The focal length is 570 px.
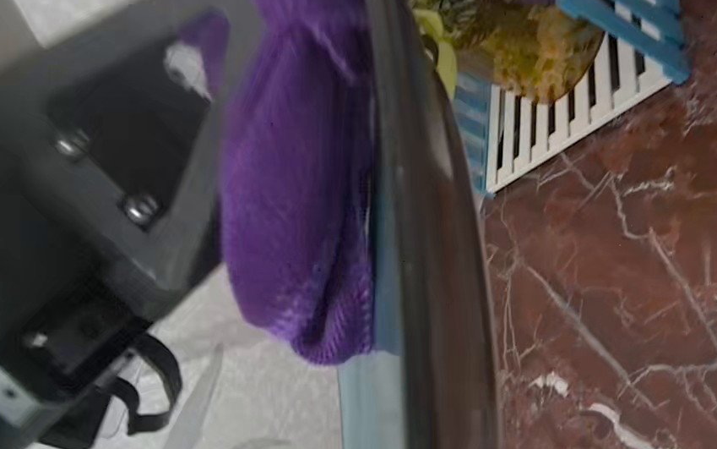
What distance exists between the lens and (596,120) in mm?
530

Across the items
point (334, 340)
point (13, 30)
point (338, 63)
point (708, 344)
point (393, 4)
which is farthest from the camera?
point (708, 344)

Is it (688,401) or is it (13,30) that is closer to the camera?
(13,30)

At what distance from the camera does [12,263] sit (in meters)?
0.149

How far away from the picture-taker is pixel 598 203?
0.517 metres

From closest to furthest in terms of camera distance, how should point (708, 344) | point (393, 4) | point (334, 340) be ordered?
point (393, 4), point (334, 340), point (708, 344)

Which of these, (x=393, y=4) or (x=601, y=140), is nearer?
(x=393, y=4)

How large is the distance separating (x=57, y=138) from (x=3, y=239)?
0.081ft

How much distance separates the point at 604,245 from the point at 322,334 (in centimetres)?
42.4

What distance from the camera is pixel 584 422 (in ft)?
1.544

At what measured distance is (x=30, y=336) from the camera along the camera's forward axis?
14.9cm

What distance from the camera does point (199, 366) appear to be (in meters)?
0.720

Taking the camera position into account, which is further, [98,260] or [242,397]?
[242,397]

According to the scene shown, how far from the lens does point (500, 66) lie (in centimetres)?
58.0

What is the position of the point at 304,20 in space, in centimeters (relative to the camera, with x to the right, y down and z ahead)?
(-1.0, -3.7, 11.0)

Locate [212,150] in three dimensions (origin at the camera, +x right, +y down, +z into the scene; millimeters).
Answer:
(-33, -17, 142)

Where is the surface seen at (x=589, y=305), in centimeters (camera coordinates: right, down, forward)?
(21.1, 6.9, 49.5)

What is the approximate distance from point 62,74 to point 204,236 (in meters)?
0.047

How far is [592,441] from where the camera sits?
0.457 metres

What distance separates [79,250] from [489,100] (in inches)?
25.43

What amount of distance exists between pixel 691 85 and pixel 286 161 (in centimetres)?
45.0

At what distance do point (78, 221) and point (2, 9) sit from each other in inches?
2.94

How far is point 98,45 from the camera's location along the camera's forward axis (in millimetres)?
140
